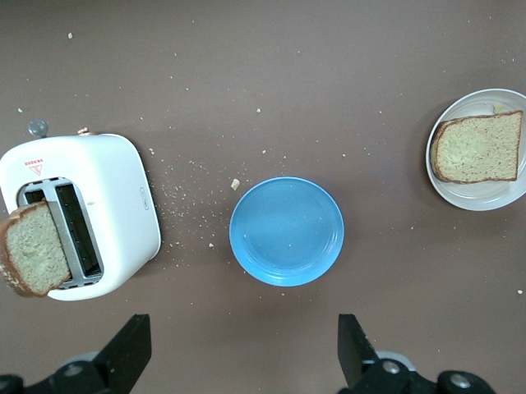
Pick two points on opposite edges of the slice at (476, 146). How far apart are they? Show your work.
Real size ≈ 10.6 cm
Edges: (475, 116), (479, 181)
Size in pixels = √((479 − 475)² + (181 − 116)²) = 65 px
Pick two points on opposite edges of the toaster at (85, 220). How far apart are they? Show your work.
Real size ≈ 21.4 cm
Edges: (58, 136), (108, 292)
Size in pixels = √((108 − 58)² + (292 − 136)²) = 164 px
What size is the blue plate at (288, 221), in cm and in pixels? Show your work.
Real size ≈ 19.7 cm
Edges: (229, 231), (343, 231)
Size in pixels = 343 − 229 = 114 px
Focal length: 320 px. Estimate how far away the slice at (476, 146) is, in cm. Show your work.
Distance = focal length × real size ÷ size in pixels = 320 × 10.6 ÷ 65 = 52.2 cm
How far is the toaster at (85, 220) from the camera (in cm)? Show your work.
Distance = focal length × real size ÷ size in pixels = 320 × 21.4 ÷ 164 = 41.8 cm
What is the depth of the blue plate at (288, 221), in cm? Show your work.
Distance = focal length × real size ÷ size in pixels = 320 × 19.7 ÷ 114 = 55.3 cm
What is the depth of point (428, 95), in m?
0.521
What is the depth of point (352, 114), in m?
0.530
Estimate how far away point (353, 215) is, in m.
0.565
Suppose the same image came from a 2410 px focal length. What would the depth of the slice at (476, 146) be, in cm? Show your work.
Distance = focal length × real size ÷ size in pixels = 2410 × 10.6 ÷ 65 = 393.0 cm
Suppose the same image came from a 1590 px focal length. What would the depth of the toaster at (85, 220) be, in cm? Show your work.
Distance = focal length × real size ÷ size in pixels = 1590 × 21.4 ÷ 164 = 207.5 cm
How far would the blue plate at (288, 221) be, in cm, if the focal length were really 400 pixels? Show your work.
Distance = focal length × real size ÷ size in pixels = 400 × 19.7 ÷ 114 = 69.1 cm
